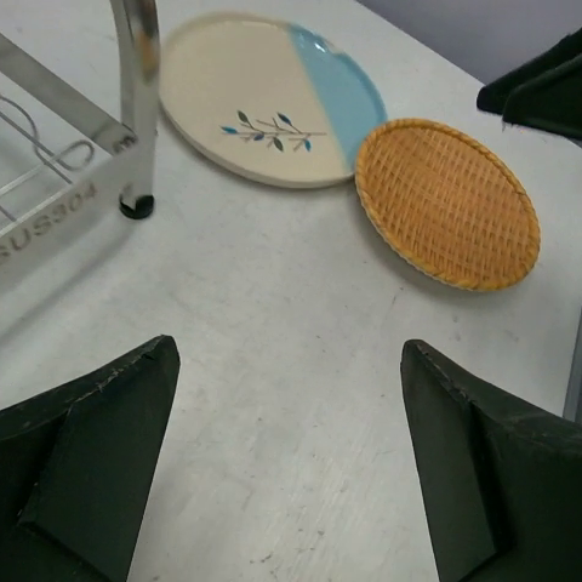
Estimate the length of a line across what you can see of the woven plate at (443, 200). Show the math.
Actual size: about 17.3 cm
Edge pixels: (374, 131), (520, 278)
Size in the image = sqrt((520 - 374)^2 + (278 - 131)^2) = 207 px
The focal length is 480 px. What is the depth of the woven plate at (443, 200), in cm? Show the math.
Depth = focal length * actual size / size in the image = 480 * 17.3 / 207 = 40.1 cm
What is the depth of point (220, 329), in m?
0.306
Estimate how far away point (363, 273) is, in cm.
36.4
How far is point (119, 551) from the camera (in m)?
0.107
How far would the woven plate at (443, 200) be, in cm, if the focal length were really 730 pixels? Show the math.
Depth = focal length * actual size / size in the image = 730 * 17.3 / 207 = 61.0 cm
